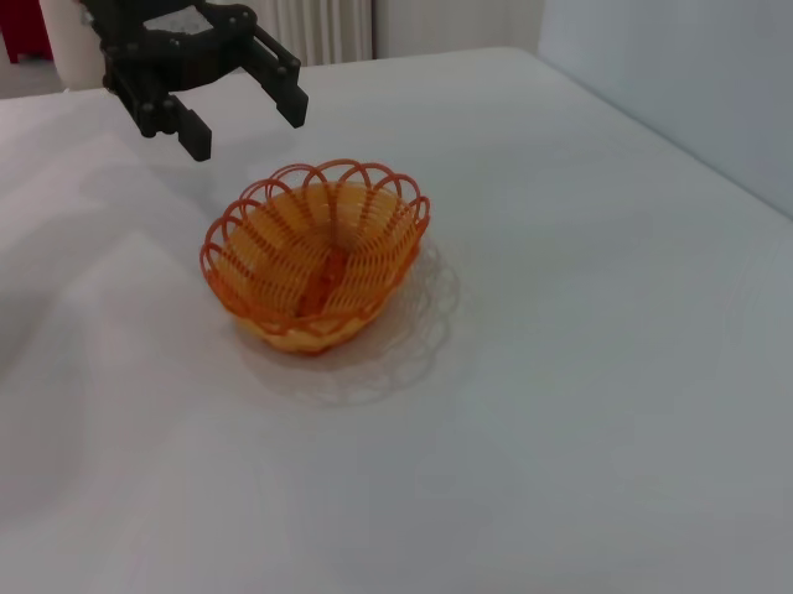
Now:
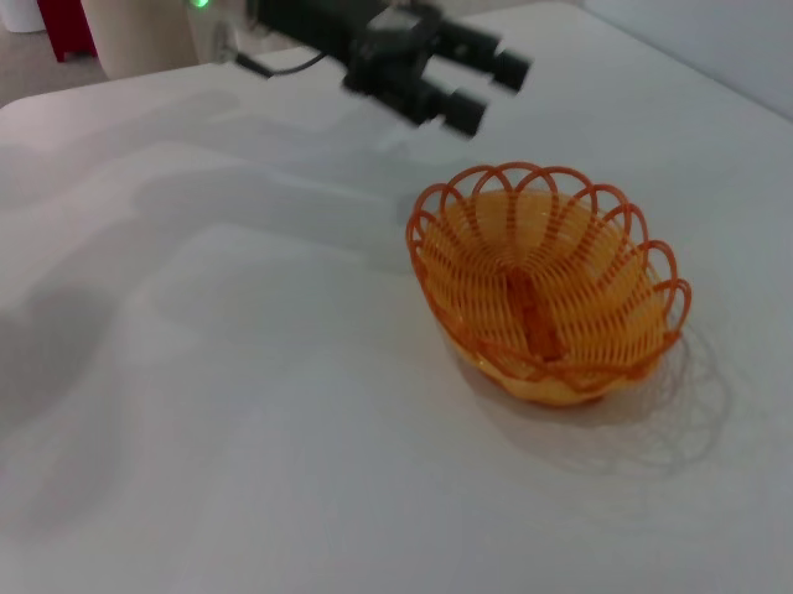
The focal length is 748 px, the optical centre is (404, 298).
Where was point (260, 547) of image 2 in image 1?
[217, 542]
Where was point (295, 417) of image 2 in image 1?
[253, 423]
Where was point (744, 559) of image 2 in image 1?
[658, 564]
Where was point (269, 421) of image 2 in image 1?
[228, 426]
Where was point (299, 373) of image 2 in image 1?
[258, 381]
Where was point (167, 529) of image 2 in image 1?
[127, 523]
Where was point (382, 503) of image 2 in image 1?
[333, 505]
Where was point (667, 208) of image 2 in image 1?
[605, 246]
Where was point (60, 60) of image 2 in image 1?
[13, 61]
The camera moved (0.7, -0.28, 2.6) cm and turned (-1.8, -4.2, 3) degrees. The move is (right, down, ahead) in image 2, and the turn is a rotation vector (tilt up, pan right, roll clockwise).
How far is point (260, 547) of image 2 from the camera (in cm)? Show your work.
Match in image 1: (217, 542)
Lens distortion: small
Corrected for the turn = (217, 542) rotated by (1.8, 4.2, -3) degrees = (288, 521)
Disparity in x = 288 - 260 = 28 px
Pixels from centre = 288 - 404 = -116 px
Depth = (focal length * move right - pixels from centre * move ahead) / disparity = (748 * 0.7 - (-116) * 2.6) / 28 = (523.6 - (-301.6)) / 28 = 825.2 / 28 = 29.5 cm
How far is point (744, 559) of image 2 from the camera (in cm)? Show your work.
Match in image 1: (658, 564)
Lens distortion: small
Corrected for the turn = (658, 564) rotated by (1.8, 4.2, -3) degrees = (731, 530)
Disparity in y = 530 - 559 = -29 px
Pixels from centre = 530 - 298 = 232 px
Depth = (focal length * move down - pixels from centre * move ahead) / disparity = (748 * (-0.28) - 232 * 2.6) / (-29) = (-209.44 - 603.2) / (-29) = -812.64 / (-29) = 28.0 cm
